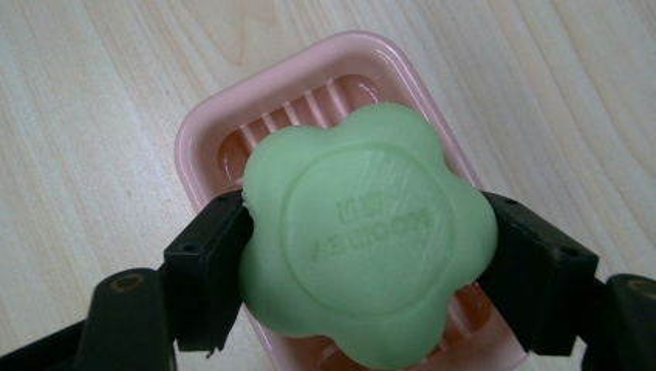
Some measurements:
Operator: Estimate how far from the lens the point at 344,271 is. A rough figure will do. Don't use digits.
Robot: seven centimetres
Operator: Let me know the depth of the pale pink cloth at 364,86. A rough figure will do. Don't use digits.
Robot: no pale pink cloth in this image
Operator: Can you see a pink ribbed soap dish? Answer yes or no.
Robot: yes
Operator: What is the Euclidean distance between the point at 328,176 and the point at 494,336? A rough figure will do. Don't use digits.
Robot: eight centimetres
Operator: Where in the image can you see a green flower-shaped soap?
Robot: 369,232
